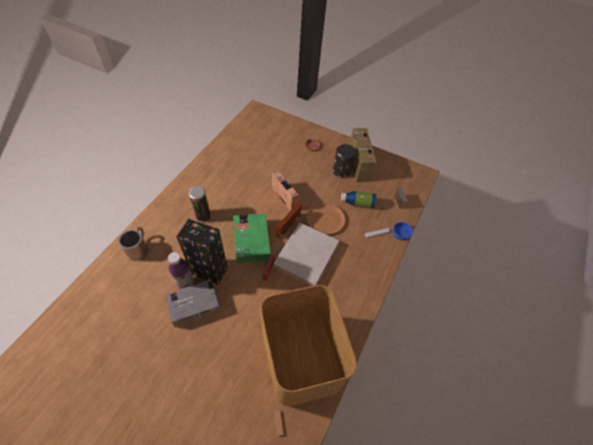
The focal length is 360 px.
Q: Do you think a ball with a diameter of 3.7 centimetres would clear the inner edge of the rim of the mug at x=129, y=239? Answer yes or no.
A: yes
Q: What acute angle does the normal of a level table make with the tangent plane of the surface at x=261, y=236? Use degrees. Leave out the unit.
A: 90
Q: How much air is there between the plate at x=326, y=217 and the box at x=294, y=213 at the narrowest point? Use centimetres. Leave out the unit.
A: 2.1
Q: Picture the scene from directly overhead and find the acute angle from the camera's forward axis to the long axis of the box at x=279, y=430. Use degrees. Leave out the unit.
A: 15
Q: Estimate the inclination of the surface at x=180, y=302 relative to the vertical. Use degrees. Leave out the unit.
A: 90
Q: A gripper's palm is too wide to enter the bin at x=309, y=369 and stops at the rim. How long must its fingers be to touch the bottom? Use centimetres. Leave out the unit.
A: 19.4
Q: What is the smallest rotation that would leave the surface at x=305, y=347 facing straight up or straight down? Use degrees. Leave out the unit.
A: 0
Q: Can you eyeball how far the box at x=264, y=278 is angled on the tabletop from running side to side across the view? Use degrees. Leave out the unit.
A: 72
